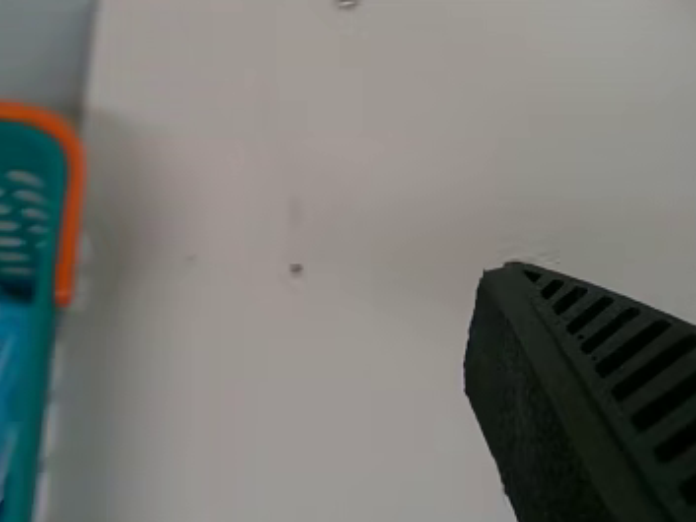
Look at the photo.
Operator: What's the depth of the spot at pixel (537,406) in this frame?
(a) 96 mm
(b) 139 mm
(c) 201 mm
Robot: a
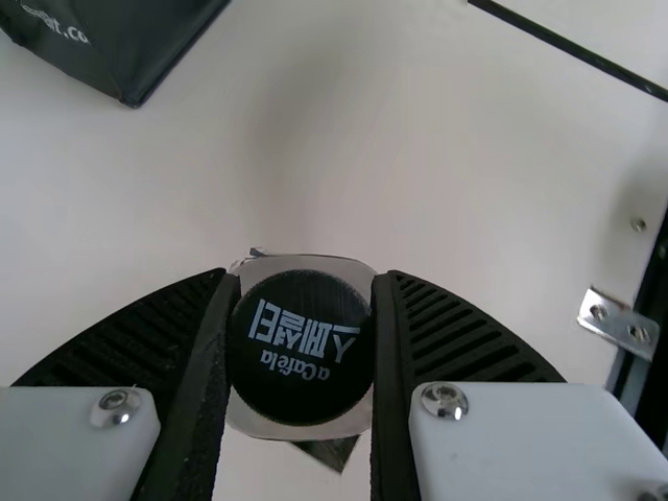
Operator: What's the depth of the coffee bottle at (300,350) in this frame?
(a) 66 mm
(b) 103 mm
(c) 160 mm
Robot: b
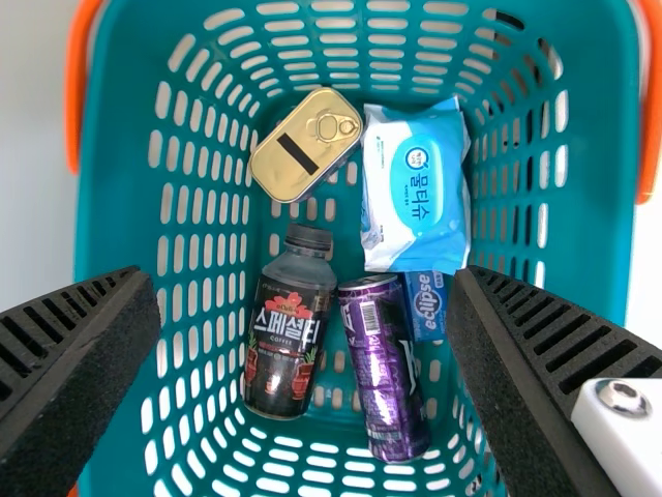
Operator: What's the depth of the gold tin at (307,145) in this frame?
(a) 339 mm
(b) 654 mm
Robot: a
